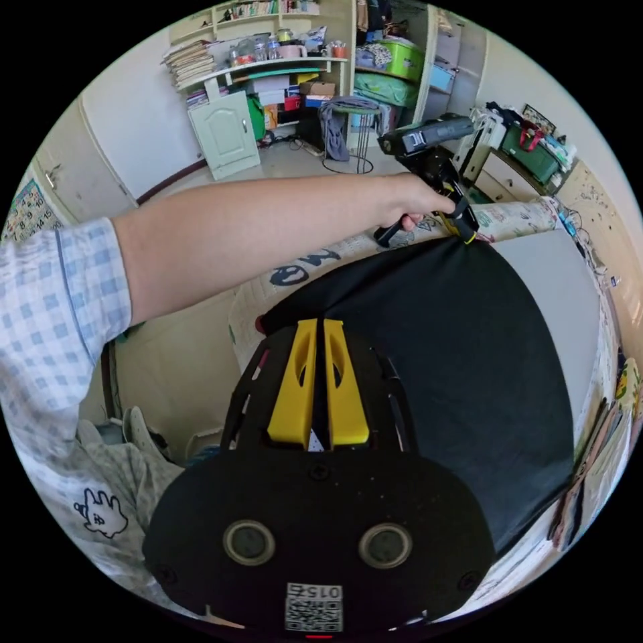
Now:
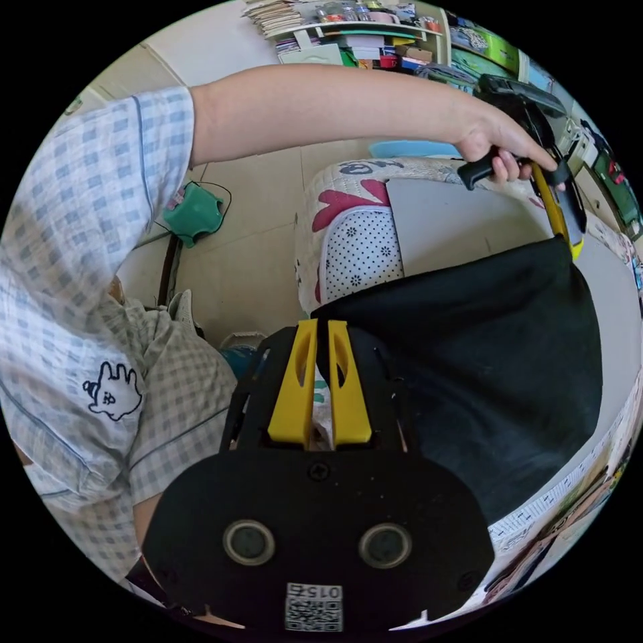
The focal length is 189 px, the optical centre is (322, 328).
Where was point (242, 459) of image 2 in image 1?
on the gripper
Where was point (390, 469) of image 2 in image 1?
on the gripper
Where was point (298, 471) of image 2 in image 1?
on the gripper
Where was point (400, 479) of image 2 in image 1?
on the gripper
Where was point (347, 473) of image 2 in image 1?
on the gripper
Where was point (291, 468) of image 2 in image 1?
on the gripper
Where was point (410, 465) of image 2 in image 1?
on the gripper
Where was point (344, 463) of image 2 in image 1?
on the gripper
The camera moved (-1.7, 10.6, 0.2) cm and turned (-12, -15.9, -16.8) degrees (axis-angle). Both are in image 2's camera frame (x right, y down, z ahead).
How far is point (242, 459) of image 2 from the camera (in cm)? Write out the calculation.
Match in image 1: it moves with the camera, so can't triangulate
Depth ~ 4.7 cm
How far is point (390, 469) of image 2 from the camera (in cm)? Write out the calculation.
Match in image 1: it moves with the camera, so can't triangulate
Depth ~ 4.4 cm
